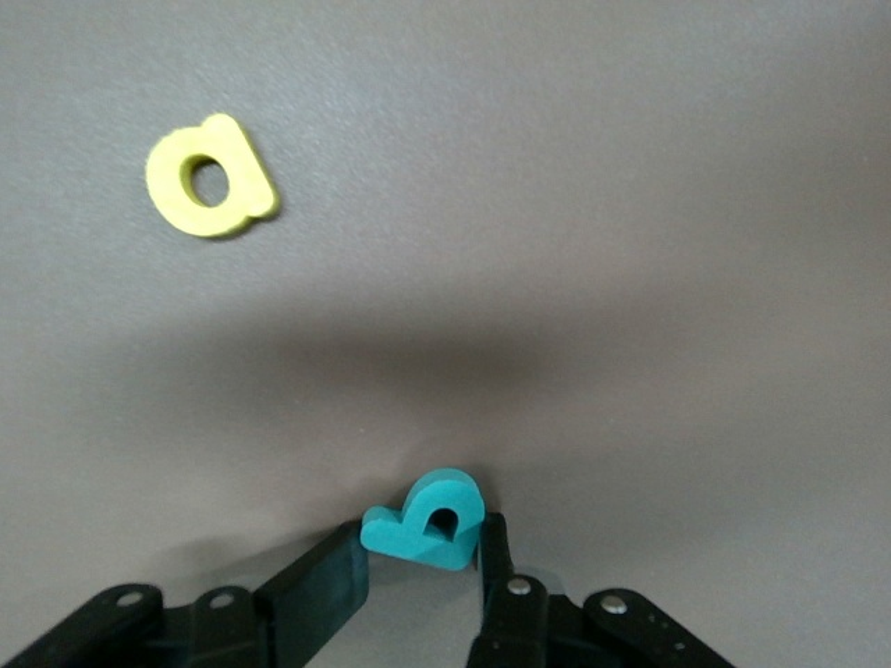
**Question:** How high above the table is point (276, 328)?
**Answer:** ~0 mm.

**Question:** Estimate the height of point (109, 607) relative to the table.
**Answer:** ~36 mm.

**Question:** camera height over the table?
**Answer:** ~144 mm.

